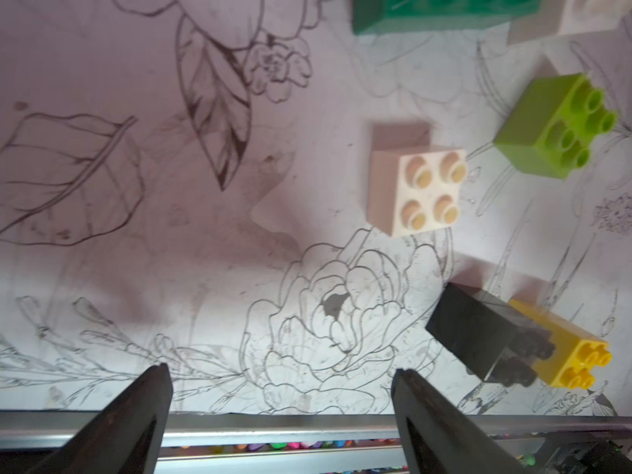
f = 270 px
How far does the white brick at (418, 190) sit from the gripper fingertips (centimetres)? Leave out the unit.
8.6

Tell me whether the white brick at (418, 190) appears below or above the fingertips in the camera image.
above

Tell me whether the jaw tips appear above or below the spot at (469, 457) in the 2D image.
above

